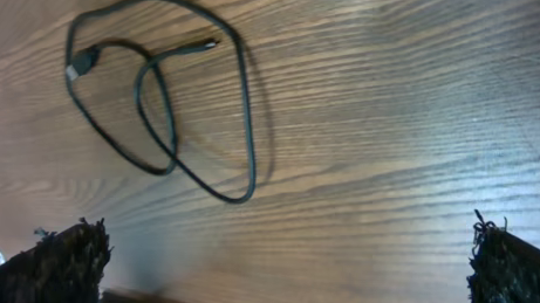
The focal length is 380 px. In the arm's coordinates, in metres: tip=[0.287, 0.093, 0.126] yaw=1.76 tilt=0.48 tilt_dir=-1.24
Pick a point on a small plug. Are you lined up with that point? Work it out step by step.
Small plug: pixel (84, 57)
Where the gripper would land: (412, 66)
Offset right in the picture ≈ -0.271 m
Offset up in the picture ≈ -0.041 m, after correcting for the viewing angle (in raw pixels, the point is above the landing spot)
Picture right, in the arm's axes = (cos(yaw), sin(yaw)) = (cos(1.76), sin(1.76)) = (-0.188, 0.982)
Picture up, in the arm's axes = (-sin(yaw), cos(yaw)) = (-0.982, -0.188)
Move = offset right × picture right + offset up × picture up = -0.271 × (-0.188, 0.982) + (-0.041) × (-0.982, -0.188) = (0.091, -0.258) m
Goal = tip + move = (0.287, 0.093) + (0.091, -0.258) = (0.378, -0.165) m
Distance to move = √(0.091² + (-0.258)²) = 0.274 m
Lined up (within 0.02 m)? 0.274 ≥ 0.02, so no
